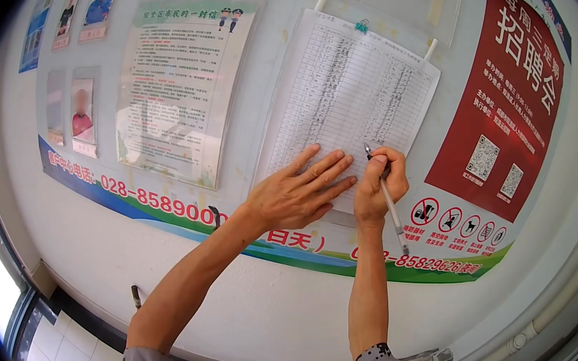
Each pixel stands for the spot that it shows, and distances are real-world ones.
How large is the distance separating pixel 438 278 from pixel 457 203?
24.5 cm

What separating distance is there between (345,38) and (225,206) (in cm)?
31.8

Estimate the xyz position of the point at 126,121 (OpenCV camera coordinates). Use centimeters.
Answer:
(-27.4, -10.1, 28.6)

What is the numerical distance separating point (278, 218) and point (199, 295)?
15.9cm

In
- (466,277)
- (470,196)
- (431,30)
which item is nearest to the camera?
(431,30)

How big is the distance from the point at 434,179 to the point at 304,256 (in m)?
0.285

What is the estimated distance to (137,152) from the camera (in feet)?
1.025

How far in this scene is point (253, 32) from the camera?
0.238 m

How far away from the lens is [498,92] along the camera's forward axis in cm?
23.6

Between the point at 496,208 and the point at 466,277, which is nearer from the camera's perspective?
the point at 496,208

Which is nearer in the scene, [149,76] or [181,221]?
[149,76]

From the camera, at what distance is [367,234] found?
0.994 ft

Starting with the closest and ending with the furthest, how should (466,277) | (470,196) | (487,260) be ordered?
1. (470,196)
2. (487,260)
3. (466,277)

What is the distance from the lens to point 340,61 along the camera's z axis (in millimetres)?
246

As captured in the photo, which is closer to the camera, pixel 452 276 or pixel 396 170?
pixel 396 170

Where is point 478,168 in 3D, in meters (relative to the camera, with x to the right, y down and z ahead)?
(0.363, -0.028, 0.305)

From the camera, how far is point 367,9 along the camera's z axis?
8.44 inches

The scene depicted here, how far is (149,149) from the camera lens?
31.0cm

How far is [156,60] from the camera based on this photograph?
24.4 centimetres

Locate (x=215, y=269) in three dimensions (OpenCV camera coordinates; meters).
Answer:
(-0.099, 0.117, 0.264)

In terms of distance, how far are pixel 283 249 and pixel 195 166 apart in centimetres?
21.9

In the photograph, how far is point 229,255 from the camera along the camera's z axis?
280 mm

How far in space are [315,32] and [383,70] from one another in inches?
3.99
